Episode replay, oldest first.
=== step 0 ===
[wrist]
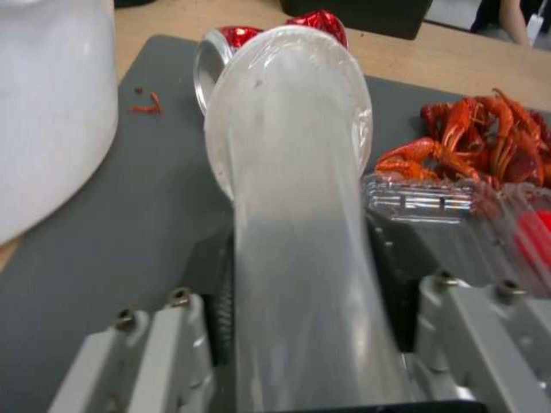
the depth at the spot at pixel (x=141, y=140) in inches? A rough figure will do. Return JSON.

{"estimate_in": 8}

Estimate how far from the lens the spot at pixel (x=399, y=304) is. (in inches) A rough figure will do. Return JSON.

{"estimate_in": 3}

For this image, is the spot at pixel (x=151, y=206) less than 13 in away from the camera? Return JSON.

{"estimate": true}

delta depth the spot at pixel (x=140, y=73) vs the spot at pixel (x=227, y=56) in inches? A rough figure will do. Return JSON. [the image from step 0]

{"estimate_in": 3}

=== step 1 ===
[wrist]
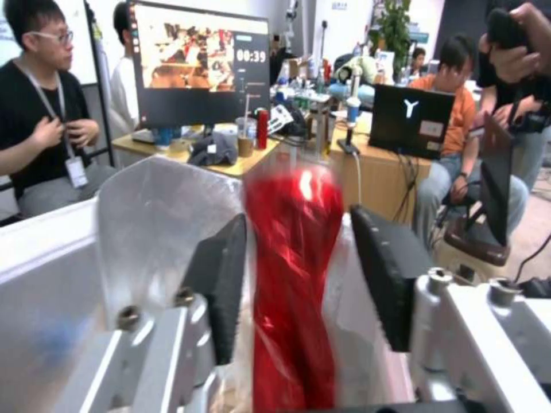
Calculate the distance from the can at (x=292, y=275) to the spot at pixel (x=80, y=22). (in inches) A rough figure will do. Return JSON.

{"estimate_in": 114}

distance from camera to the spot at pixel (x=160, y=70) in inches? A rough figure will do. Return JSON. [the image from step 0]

{"estimate_in": 10}

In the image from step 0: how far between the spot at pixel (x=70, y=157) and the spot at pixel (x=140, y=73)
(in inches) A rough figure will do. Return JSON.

{"estimate_in": 5}

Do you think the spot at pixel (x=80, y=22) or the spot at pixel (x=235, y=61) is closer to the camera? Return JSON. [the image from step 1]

{"estimate": "spot at pixel (x=235, y=61)"}

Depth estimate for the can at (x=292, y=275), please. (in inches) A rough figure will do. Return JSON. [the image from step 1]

{"estimate_in": 5}

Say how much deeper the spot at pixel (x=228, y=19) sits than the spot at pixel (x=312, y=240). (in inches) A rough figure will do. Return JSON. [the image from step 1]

{"estimate_in": 42}

